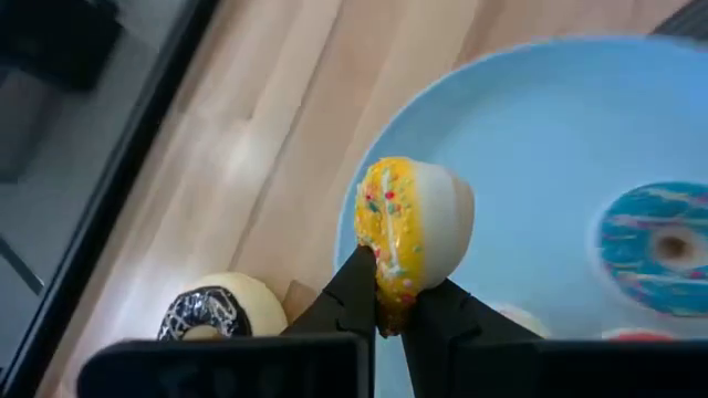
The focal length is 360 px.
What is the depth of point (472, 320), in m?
0.065
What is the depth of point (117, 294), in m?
0.272
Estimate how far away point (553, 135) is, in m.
0.163
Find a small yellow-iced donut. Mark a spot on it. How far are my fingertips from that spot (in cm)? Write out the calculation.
Where the fingertips would meet: at (390, 265), depth ≈ 11.0 cm
Small yellow-iced donut: at (404, 234), depth ≈ 7.9 cm
Forward = object depth - fingertip depth = 7.9 - 11.0 = -3.1 cm
Right of the fingertips ≈ 0.0 cm
Down from the fingertips ≈ -1.2 cm
Total distance = √(forward² + right² + down²) = √((-3.1)² + 0.0² + (-1.2)²) = 3.3 cm
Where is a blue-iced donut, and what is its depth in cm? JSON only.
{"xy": [657, 245], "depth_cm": 12.8}
